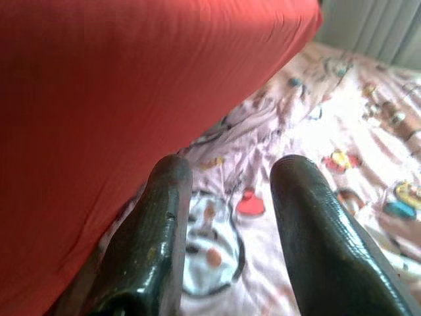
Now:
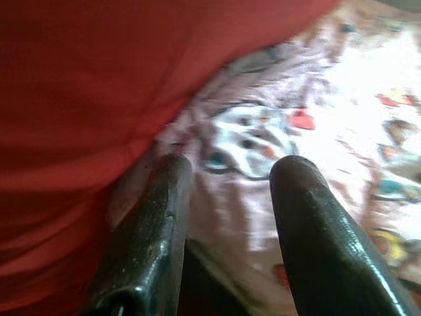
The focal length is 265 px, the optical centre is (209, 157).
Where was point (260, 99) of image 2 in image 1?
[209, 187]
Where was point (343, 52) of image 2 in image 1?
[291, 110]
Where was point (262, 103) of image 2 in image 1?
[211, 192]
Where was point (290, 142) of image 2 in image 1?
[237, 238]
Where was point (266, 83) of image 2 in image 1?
[216, 159]
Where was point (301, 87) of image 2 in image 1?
[249, 166]
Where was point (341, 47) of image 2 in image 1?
[289, 104]
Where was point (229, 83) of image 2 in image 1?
hidden
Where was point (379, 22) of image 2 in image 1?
[326, 66]
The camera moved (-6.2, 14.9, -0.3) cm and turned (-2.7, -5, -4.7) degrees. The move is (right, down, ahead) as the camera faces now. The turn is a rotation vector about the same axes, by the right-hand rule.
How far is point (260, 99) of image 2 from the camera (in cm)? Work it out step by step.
Same point in image 1: (209, 187)
Lens distortion: small
Without the rotation = (209, 187) rotated by (2.7, 5, 4.7) degrees = (230, 175)
Disparity in y = 175 − 99 = 76 px
Pixels from centre = 175 − 157 = 18 px
Depth = (focal length × move down − pixels from centre × move ahead) / disparity = (265 × 14.9 − 18 × (-0.3)) / 76 = (3948.5 − (-5.4)) / 76 = 3953.9 / 76 = 52.0 cm
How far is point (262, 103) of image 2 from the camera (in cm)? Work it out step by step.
Same point in image 1: (211, 192)
Lens distortion: small
Without the rotation = (211, 192) rotated by (2.7, 5, 4.7) degrees = (232, 180)
Disparity in y = 180 − 103 = 77 px
Pixels from centre = 180 − 157 = 23 px
Depth = (focal length × move down − pixels from centre × move ahead) / disparity = (265 × 14.9 − 23 × (-0.3)) / 77 = (3948.5 − (-6.9)) / 77 = 3955.4 / 77 = 51.4 cm
